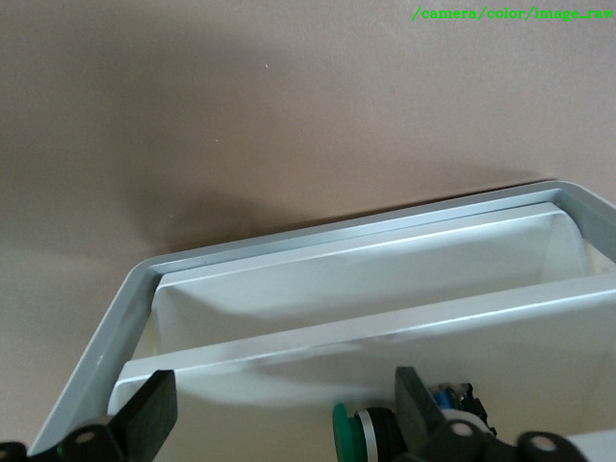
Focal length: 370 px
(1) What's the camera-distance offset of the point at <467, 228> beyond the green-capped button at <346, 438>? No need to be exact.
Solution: Approx. 6 cm.
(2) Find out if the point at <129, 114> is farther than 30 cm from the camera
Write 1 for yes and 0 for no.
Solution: 0
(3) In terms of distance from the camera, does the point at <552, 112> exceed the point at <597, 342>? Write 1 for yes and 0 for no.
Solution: 1
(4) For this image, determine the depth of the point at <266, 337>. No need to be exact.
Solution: Approx. 19 cm.
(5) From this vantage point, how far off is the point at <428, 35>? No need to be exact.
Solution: Approx. 19 cm.
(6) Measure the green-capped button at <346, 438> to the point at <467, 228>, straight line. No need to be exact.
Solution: Approx. 14 cm.
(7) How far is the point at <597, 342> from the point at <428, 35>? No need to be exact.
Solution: Approx. 18 cm.
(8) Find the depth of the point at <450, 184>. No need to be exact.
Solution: Approx. 24 cm.
